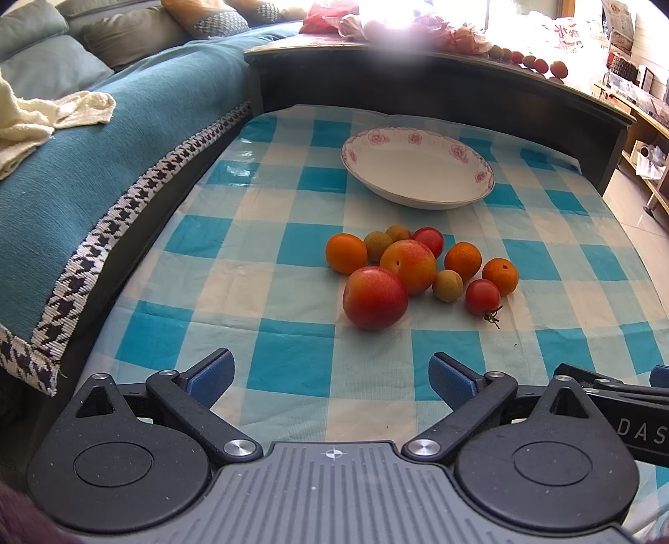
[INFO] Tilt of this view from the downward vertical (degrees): 41°
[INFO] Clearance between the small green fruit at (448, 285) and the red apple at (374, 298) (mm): 36mm
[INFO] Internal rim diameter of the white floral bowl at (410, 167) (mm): 179mm
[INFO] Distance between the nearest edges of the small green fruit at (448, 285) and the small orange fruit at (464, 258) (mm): 10mm
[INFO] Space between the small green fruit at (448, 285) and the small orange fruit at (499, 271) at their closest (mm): 26mm
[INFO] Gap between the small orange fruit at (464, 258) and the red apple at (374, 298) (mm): 60mm
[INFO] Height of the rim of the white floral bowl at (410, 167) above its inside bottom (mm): 28mm
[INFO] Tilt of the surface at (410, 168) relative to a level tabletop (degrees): 3°
